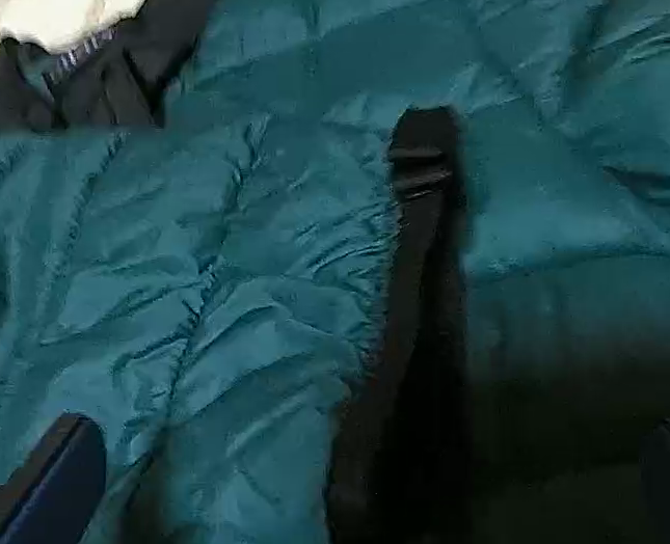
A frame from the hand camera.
Operator: Which of the spot at pixel <531, 395> and the dark green puffer jacket at <565, 86> is at the front, depth-wise? Answer in a sentence.
Robot: Comparing the spot at pixel <531, 395> and the dark green puffer jacket at <565, 86>, the smaller distance from the camera belongs to the spot at pixel <531, 395>.
Operator: Could you tell me how far apart the dark green puffer jacket at <565, 86> and the spot at pixel <175, 8> really are, in centimetres? Answer in a sentence.
Robot: The dark green puffer jacket at <565, 86> and the spot at pixel <175, 8> are 16.1 cm apart.
Operator: Which is more close to camera, the spot at pixel <345, 365> or the spot at pixel <175, 8>? Answer in a sentence.
Robot: Of the spot at pixel <345, 365> and the spot at pixel <175, 8>, the shallower in depth is the spot at pixel <345, 365>.
